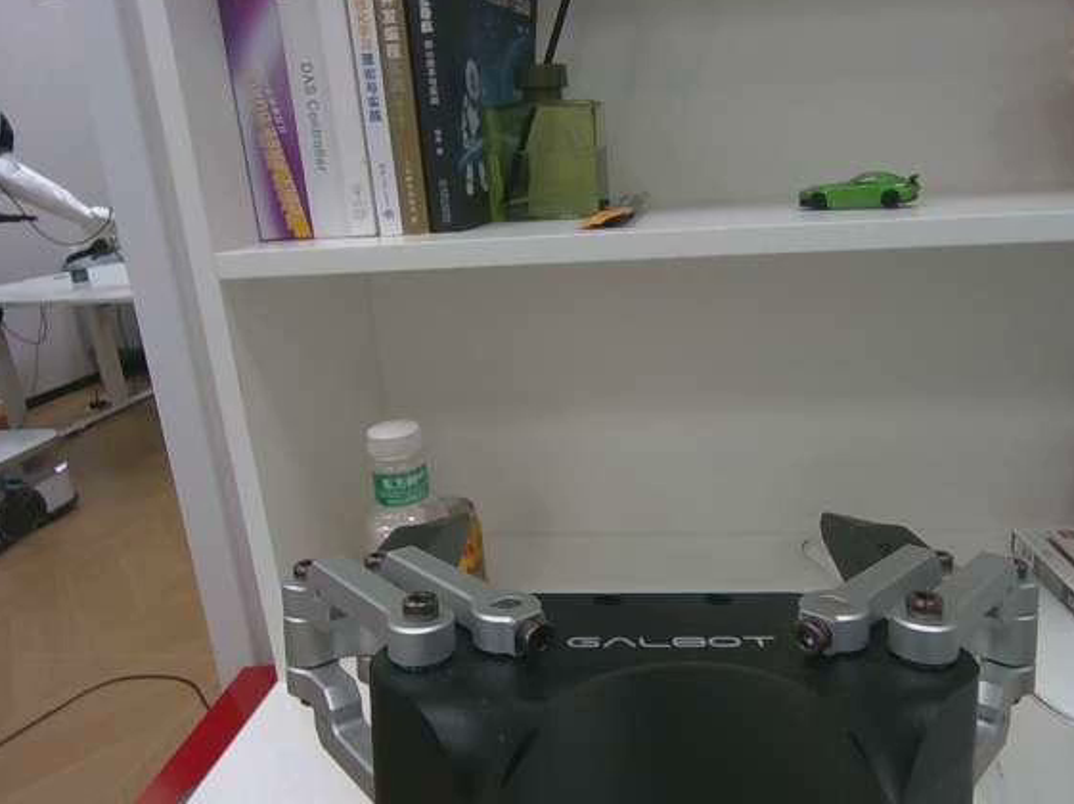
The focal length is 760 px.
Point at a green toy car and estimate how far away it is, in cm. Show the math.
Location: (858, 190)
Edge pixels: (805, 190), (919, 190)
Span in pixels = 919 − 805 = 114 px
Actual span ≈ 7.7 cm
Depth = focal length × actual span ÷ span in pixels = 760 × 7.7 ÷ 114 = 51.3 cm
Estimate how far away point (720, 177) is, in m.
0.69
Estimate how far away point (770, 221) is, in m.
0.50
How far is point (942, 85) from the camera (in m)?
0.66
